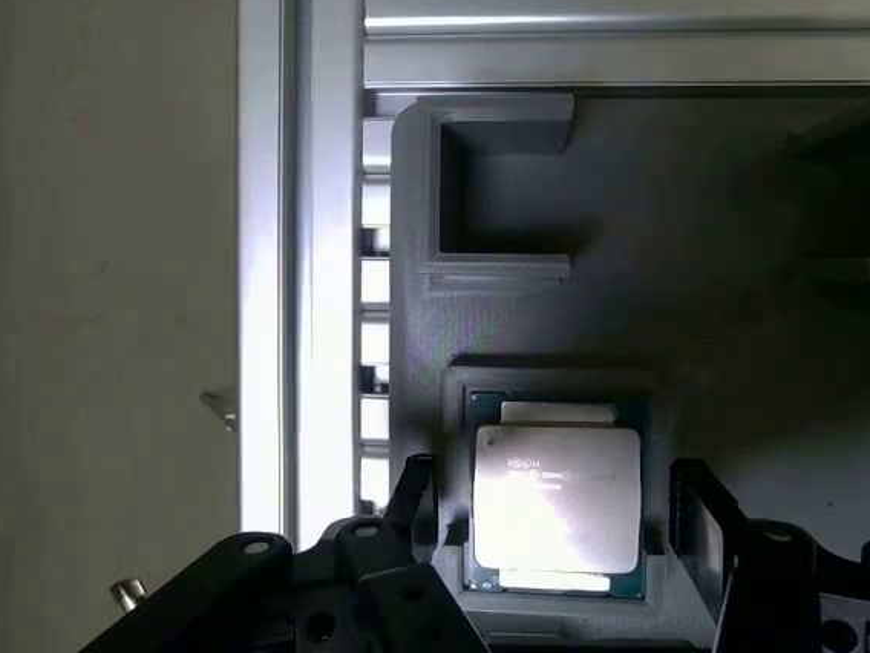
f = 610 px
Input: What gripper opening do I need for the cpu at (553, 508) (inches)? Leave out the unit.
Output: 1.7
